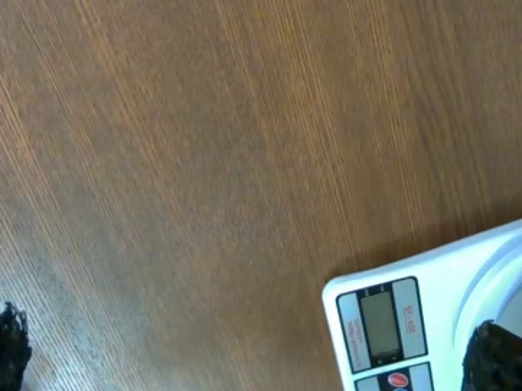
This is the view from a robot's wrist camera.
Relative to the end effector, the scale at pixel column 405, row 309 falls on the right.
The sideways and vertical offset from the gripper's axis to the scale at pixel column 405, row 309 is 10.3 centimeters right and 14.7 centimeters down.
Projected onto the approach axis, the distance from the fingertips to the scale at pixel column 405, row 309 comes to 17.6 centimeters.
